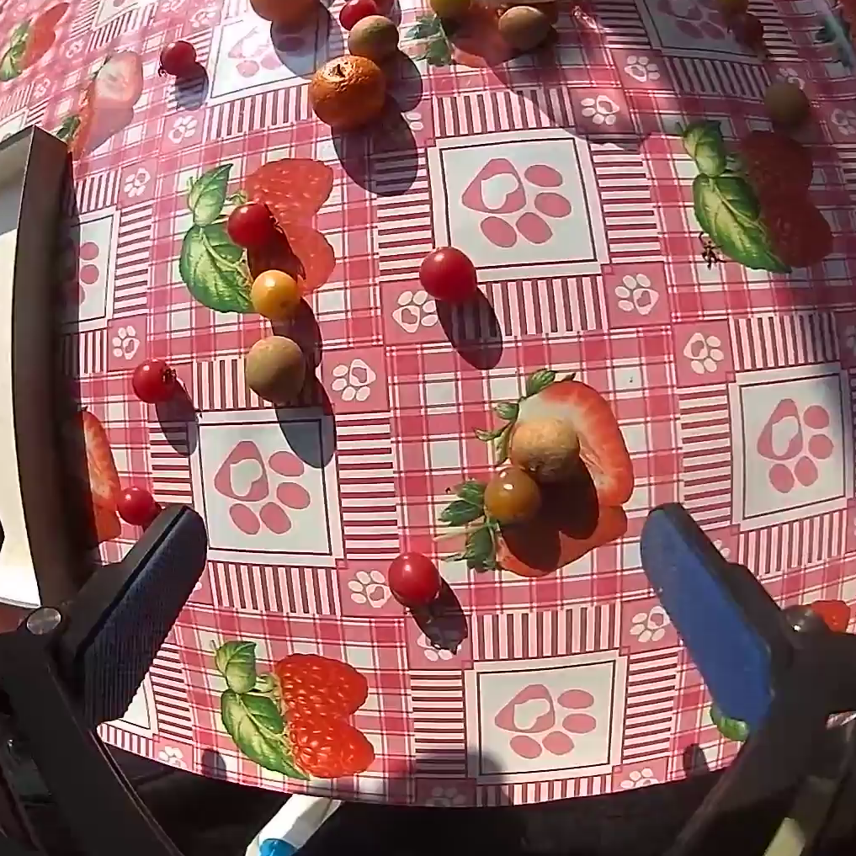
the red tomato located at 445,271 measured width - 0.023 m
